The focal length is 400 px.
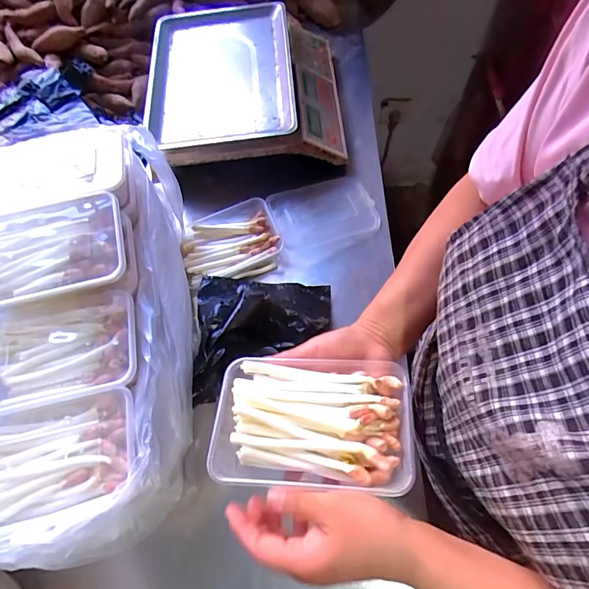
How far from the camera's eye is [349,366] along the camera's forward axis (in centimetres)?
36.9

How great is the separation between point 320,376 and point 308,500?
0.102 meters

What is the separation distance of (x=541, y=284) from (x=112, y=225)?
41.5 centimetres

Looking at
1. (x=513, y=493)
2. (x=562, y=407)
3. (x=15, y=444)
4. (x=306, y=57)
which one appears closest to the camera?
(x=562, y=407)

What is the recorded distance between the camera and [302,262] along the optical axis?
2.093ft

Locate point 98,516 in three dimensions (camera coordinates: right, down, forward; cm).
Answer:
(-17.2, 19.6, 35.6)

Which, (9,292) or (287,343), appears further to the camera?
(287,343)

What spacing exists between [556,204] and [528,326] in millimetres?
78

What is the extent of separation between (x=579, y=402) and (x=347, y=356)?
7.82 inches

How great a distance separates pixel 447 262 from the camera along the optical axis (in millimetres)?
333

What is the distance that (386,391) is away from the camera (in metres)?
0.352

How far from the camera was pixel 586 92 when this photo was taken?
9.40 inches

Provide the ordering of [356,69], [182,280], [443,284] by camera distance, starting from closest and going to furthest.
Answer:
[443,284] → [182,280] → [356,69]

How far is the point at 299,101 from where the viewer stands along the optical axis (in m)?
0.681

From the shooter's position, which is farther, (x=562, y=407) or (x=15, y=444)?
(x=15, y=444)

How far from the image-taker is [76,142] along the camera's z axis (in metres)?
0.510

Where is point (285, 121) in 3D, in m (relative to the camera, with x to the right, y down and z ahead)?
(-0.013, -0.270, 0.627)

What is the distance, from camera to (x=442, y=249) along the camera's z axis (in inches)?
15.74

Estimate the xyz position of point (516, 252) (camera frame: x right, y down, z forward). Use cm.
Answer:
(15.3, -2.8, 27.2)

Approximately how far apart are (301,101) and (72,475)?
625mm

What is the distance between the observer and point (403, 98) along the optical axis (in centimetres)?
132.0

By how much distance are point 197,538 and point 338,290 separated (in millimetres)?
380

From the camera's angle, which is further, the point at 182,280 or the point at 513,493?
the point at 182,280
